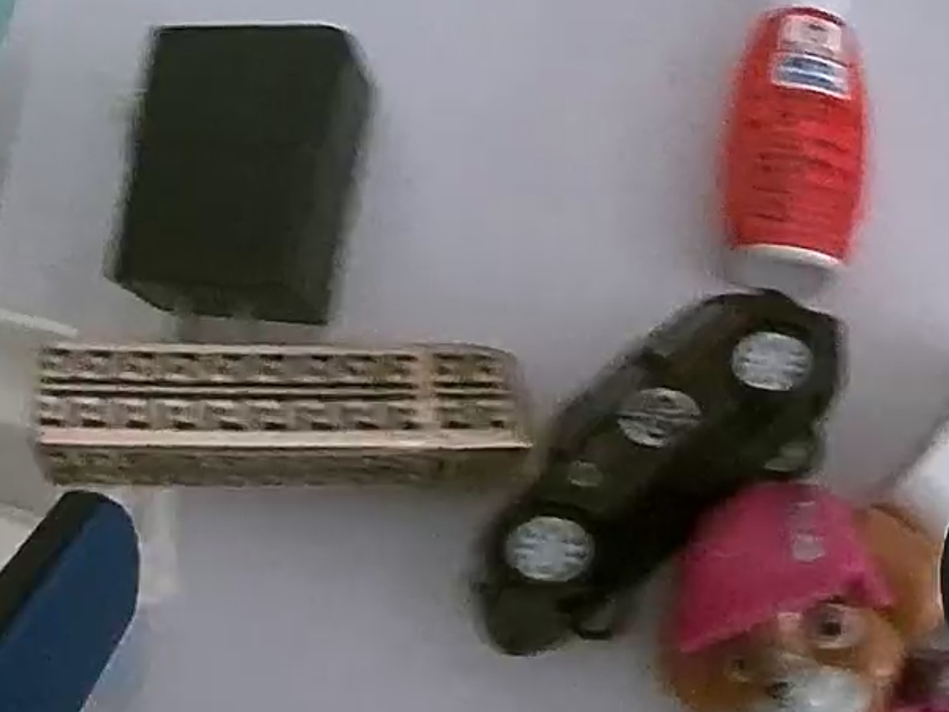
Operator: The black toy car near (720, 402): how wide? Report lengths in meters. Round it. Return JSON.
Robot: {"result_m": 0.03}
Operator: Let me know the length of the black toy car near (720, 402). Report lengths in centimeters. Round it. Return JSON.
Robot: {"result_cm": 7}
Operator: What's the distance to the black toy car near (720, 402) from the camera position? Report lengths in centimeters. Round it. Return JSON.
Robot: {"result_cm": 14}
